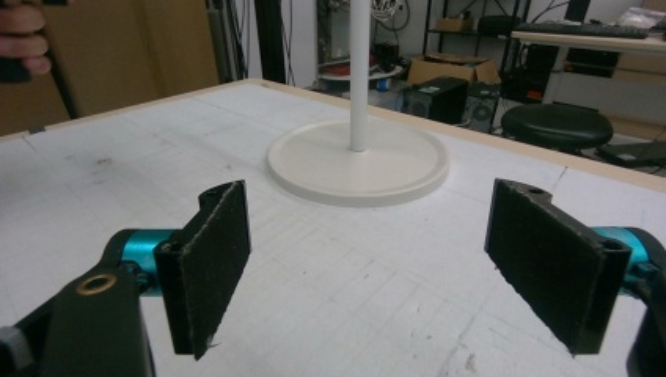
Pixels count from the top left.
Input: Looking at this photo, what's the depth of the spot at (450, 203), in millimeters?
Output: The spot at (450, 203) sits about 321 millimeters away.
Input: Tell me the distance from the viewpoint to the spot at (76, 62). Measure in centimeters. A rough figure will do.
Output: The spot at (76, 62) sits about 154 centimeters away.
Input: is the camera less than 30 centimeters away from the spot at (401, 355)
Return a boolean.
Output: True
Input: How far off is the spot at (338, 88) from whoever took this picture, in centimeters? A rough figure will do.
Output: 298 centimeters or so.
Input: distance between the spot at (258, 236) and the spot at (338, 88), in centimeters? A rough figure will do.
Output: Around 284 centimeters, point to point.
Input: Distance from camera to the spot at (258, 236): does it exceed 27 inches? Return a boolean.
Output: False
